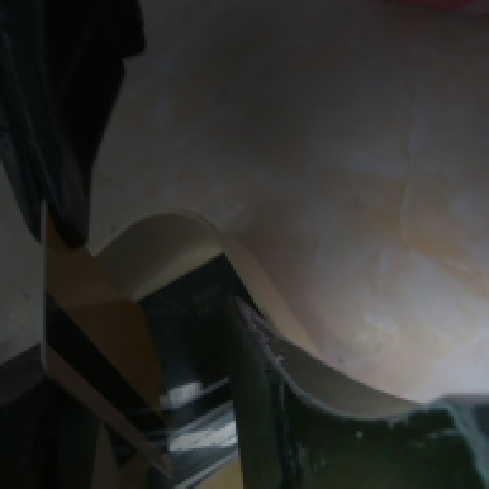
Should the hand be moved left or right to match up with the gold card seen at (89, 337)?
left
